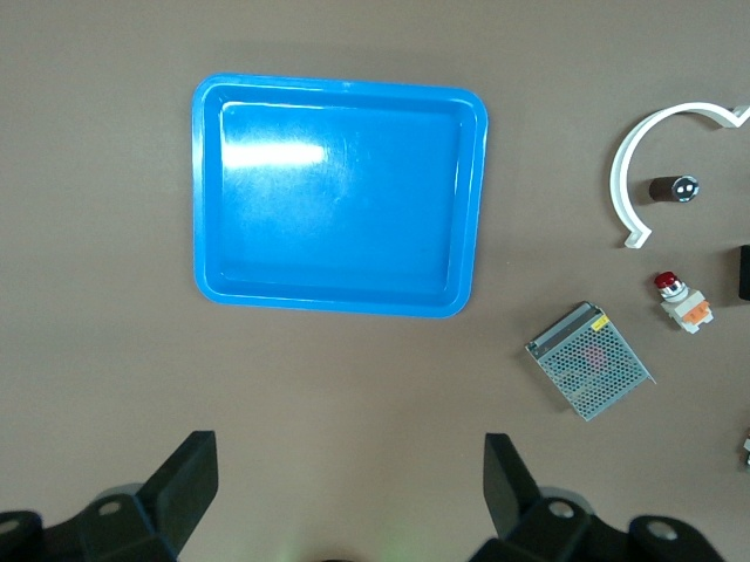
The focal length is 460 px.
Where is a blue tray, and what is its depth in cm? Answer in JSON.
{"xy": [339, 193], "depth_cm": 55.4}
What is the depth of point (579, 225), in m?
0.564
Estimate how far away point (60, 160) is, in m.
0.547
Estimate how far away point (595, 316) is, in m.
0.548
